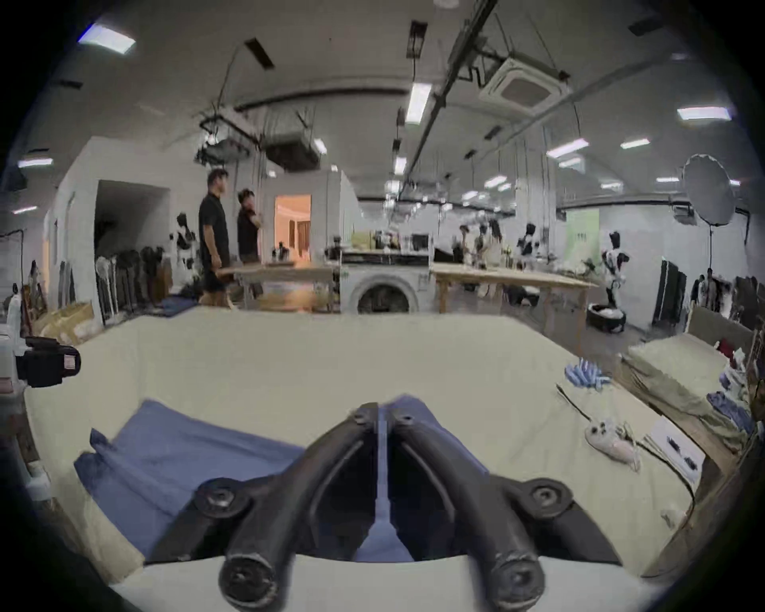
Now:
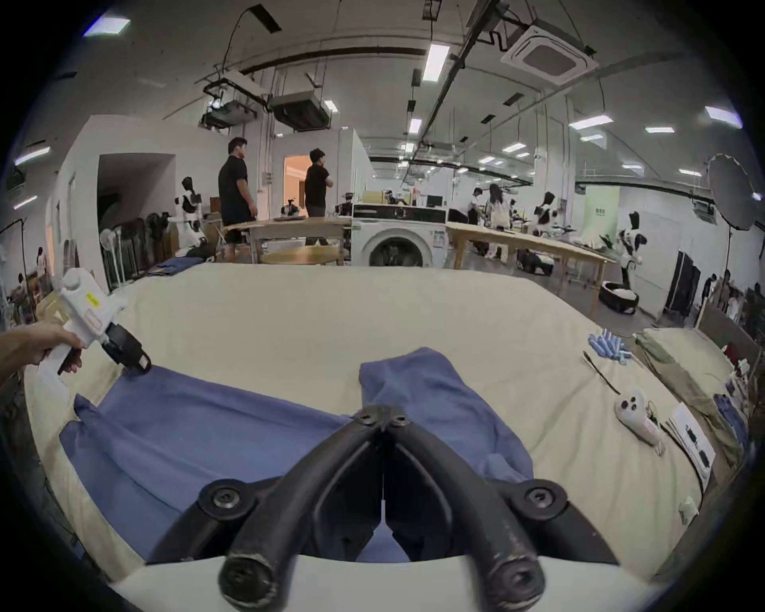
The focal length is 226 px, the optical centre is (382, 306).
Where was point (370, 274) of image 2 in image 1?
[358, 321]
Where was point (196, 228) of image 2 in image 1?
[189, 266]
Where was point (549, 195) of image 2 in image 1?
[530, 226]
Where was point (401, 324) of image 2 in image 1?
[385, 371]
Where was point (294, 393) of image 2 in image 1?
[293, 435]
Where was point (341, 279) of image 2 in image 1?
[331, 326]
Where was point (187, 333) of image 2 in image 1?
[191, 378]
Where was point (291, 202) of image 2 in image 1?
[281, 244]
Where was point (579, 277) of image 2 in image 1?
[565, 304]
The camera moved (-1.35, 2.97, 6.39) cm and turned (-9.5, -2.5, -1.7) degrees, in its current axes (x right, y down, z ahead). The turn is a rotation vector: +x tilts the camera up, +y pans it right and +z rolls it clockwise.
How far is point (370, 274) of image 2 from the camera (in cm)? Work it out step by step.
Same point in image 1: (358, 321)
Lens distortion: small
Without the rotation = (358, 321) rotated by (9.5, 2.5, 1.7) degrees = (368, 283)
Disparity in y = 283 - 274 = 9 px, too small to triangulate
Estimated depth ≈ 85.6 cm
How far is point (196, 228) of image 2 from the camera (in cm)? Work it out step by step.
Same point in image 1: (189, 266)
Lens distortion: too large to triangulate
Estimated depth ≈ 271.9 cm
